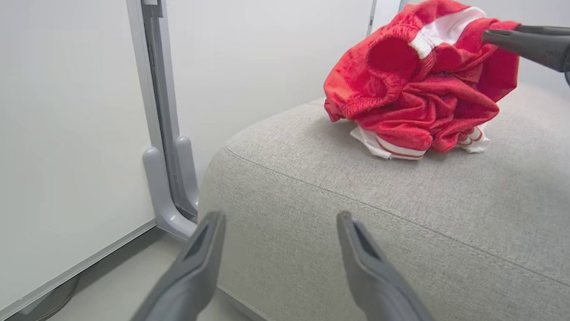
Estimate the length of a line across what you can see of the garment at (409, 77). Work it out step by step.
Actual size ≈ 20.0 cm
Opposite edges: (328, 75), (516, 81)
Apparent size = sqrt((516 - 328)^2 + (81 - 75)^2) = 188 px
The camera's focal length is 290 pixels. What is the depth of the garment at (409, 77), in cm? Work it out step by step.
Depth = focal length * actual size / apparent size = 290 * 20.0 / 188 = 30.9 cm
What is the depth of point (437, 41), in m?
0.282
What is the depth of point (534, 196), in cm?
27.5
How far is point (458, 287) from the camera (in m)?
0.247
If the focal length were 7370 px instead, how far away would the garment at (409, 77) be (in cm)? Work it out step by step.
Depth = focal length * actual size / apparent size = 7370 * 20.0 / 188 = 784.0 cm
